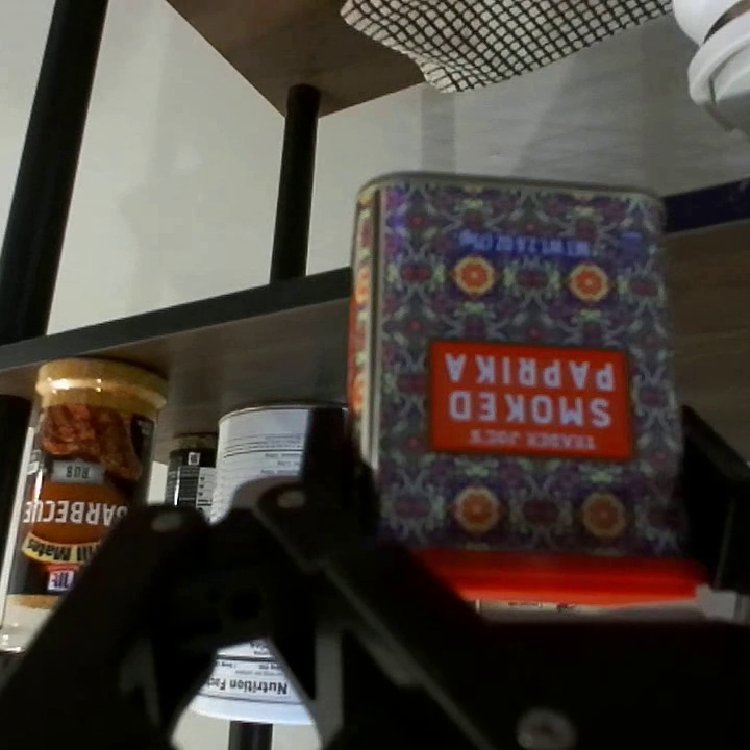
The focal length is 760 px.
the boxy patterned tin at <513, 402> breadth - 6 centimetres
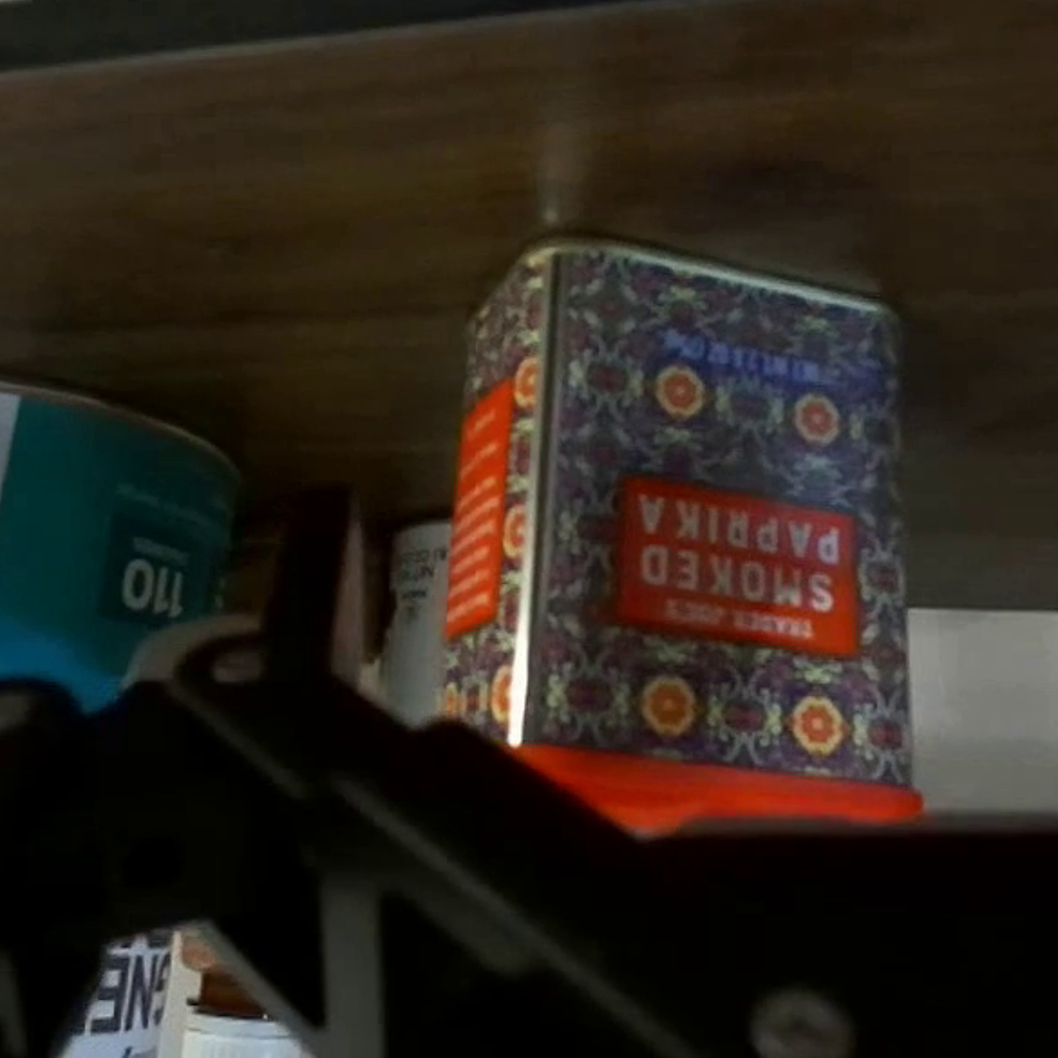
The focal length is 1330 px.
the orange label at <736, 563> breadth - 2 centimetres
